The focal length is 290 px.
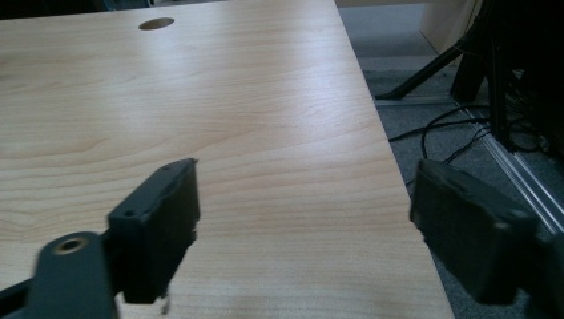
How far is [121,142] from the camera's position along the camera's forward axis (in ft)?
0.677

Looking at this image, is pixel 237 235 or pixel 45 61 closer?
pixel 237 235

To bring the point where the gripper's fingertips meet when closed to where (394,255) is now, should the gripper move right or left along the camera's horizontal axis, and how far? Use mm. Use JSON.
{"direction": "right", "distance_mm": 41}

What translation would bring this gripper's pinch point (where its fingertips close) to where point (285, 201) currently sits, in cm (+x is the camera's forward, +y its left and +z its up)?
(4.4, 0.7, -1.6)

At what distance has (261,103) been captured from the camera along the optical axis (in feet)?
0.754

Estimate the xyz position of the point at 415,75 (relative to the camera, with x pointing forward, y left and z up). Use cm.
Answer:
(126.4, -58.9, 37.0)

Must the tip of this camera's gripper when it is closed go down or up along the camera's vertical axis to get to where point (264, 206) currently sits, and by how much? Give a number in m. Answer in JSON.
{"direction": "down", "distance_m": 0.019}

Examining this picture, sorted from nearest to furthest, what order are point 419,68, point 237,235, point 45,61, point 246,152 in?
point 237,235
point 246,152
point 45,61
point 419,68

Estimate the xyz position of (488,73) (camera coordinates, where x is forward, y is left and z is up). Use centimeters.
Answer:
(108.4, -78.3, 32.3)

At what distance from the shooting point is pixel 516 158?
1.038 meters

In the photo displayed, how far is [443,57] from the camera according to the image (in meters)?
1.208

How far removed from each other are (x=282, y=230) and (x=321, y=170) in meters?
0.046

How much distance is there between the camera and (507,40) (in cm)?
102.9

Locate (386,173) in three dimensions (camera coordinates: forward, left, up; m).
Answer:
(0.165, -0.060, -0.008)

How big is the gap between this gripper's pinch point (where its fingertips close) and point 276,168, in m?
0.064

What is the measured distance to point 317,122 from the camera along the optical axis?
20.5 centimetres

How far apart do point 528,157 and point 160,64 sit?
4.122 feet

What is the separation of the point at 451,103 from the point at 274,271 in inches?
57.03

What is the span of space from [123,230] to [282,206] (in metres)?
0.097

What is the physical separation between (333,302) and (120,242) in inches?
3.40

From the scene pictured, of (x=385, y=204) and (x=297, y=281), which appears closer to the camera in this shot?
(x=297, y=281)

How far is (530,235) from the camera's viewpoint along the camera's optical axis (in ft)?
0.200

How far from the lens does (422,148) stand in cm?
111.9

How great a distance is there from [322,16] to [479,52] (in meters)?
1.062

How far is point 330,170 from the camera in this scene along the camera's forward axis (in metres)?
0.170

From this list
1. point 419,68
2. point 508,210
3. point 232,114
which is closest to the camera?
point 508,210

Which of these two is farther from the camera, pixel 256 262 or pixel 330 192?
pixel 330 192
